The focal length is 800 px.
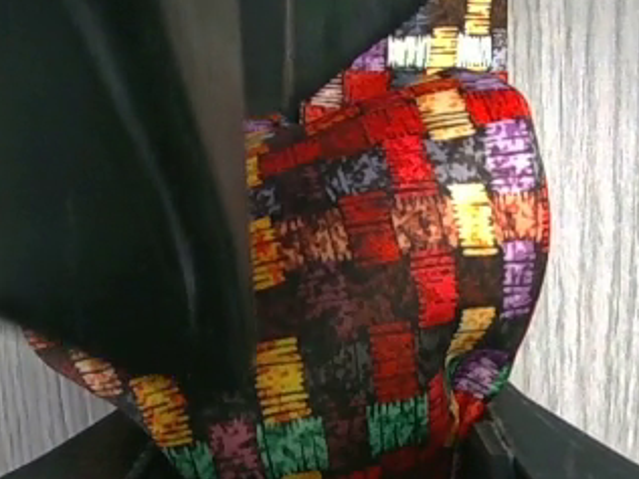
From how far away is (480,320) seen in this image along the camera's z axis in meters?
0.09

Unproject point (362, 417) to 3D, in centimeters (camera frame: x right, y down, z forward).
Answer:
(0.5, 2.0, 9.1)

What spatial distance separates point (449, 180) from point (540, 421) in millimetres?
33

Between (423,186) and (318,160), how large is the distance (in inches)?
0.52

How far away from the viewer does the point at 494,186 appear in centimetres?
9.4

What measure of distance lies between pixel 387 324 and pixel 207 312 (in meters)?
0.03

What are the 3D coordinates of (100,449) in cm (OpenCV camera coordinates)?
(-2.5, 2.4, 9.0)

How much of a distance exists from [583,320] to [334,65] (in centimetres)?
7.1

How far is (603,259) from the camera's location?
0.511 ft

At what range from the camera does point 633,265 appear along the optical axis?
0.16m

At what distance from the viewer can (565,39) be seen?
15.0cm

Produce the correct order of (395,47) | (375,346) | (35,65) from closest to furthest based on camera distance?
1. (35,65)
2. (375,346)
3. (395,47)

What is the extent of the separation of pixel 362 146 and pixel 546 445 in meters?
0.04

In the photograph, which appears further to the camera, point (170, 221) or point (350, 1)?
point (350, 1)

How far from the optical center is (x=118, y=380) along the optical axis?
0.09 meters

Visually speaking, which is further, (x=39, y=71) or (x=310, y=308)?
(x=310, y=308)

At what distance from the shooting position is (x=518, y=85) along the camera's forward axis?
0.15m

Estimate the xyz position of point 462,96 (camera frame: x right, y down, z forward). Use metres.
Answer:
(0.018, -0.018, 0.100)

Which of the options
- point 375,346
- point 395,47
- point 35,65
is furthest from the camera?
point 395,47

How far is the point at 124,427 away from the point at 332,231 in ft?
0.12

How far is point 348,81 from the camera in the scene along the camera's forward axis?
139 mm

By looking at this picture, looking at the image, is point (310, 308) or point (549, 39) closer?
point (310, 308)

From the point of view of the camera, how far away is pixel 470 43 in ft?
0.46
